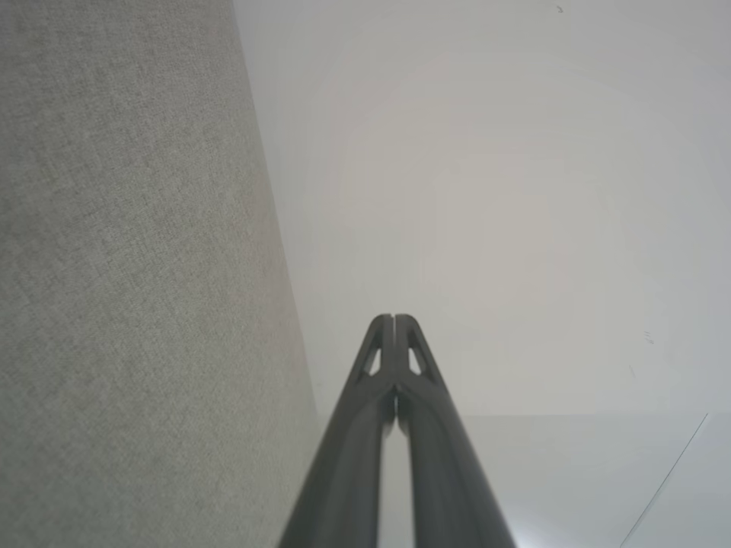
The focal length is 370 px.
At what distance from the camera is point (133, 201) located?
0.633 feet

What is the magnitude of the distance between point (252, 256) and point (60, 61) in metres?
0.188

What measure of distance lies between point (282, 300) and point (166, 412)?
0.184 metres

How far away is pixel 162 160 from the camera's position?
0.214 m

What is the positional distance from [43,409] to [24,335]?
3.0 centimetres

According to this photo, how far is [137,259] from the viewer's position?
19.6 cm

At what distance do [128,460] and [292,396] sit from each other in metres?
0.236

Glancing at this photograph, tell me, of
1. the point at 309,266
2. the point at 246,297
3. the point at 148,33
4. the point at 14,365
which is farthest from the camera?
the point at 309,266

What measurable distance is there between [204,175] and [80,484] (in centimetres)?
18.0

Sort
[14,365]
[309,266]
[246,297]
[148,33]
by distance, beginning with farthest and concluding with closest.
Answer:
[309,266]
[246,297]
[148,33]
[14,365]

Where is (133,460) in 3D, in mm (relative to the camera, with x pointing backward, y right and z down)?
(-193, -114, 92)

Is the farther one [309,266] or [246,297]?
[309,266]

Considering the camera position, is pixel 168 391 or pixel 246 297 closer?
pixel 168 391

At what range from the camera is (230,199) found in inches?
11.42

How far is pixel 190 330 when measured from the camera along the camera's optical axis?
23.6cm

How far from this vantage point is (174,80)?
22.5 centimetres

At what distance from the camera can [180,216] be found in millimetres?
228

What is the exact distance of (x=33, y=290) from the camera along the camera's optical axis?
0.147 m

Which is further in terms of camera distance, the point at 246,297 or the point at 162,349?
the point at 246,297

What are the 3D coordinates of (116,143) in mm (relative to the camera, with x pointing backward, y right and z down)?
(-183, -118, -62)

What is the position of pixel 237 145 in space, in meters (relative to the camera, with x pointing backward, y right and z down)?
(-0.305, -0.101, -0.103)

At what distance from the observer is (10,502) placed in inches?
5.44

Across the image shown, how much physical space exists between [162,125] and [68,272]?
99 millimetres
